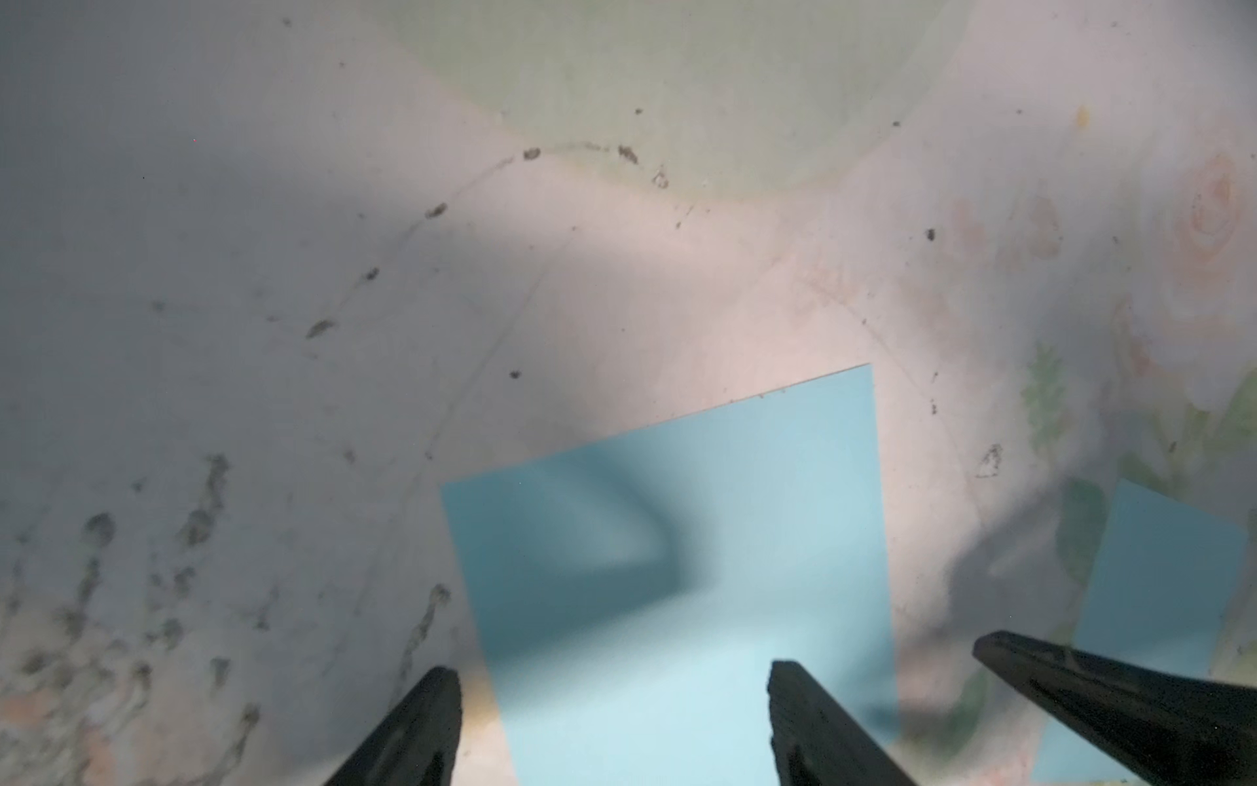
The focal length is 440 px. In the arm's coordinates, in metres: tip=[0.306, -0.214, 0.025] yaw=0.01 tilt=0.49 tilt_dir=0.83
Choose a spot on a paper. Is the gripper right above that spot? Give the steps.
Paper: at (674, 555)
Where the gripper would land: (597, 636)
Error right in the image ~ 0.020 m
Error up in the image ~ 0.017 m
Image right, in the arm's axes = (cos(yaw), sin(yaw)) = (cos(0.01), sin(0.01)) = (1.000, 0.010)
Image up, in the arm's axes = (-sin(yaw), cos(yaw)) = (-0.010, 1.000)
Move = error right * image right + error up * image up = 0.020 * (1.000, 0.010) + 0.017 * (-0.010, 1.000) = (0.020, 0.017) m
Target = tip + move = (0.306, -0.214) + (0.020, 0.017) = (0.326, -0.197) m
Distance to move = sqrt(0.020**2 + 0.017**2) = 0.026 m
Lined up (within 0.02 m)? 0.026 >= 0.02, so no
